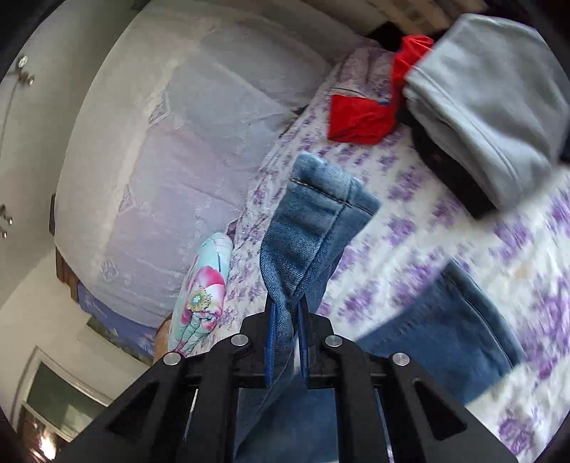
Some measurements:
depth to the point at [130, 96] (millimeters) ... 593
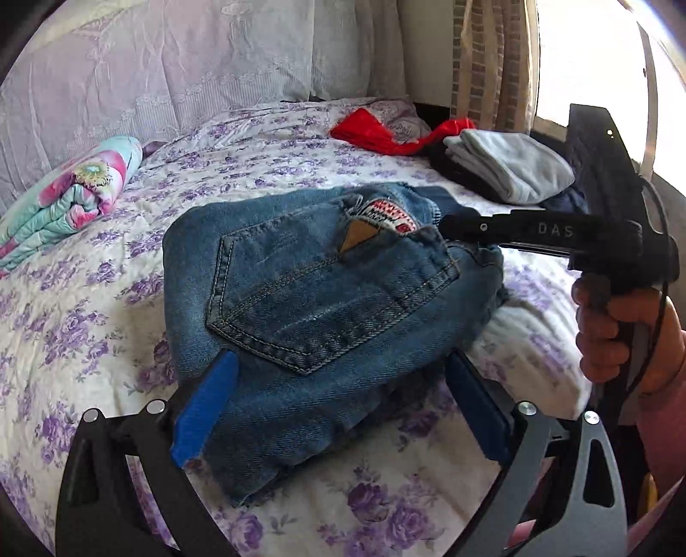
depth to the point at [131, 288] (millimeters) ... 194
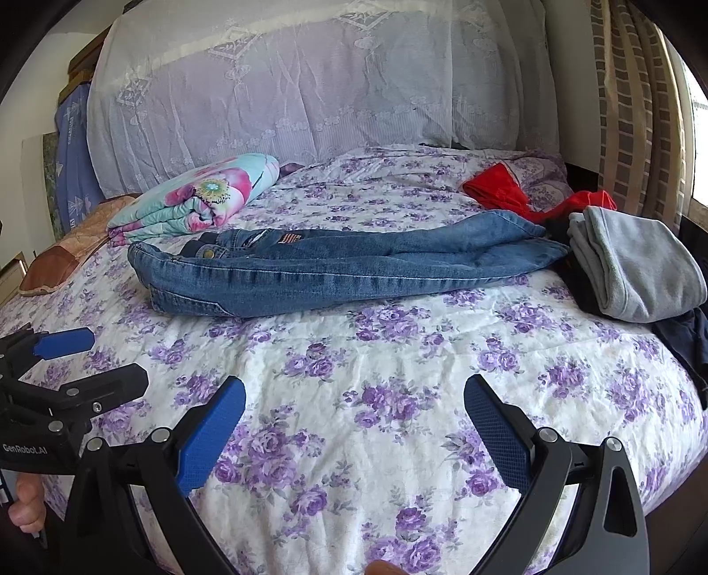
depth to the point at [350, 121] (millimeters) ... 731
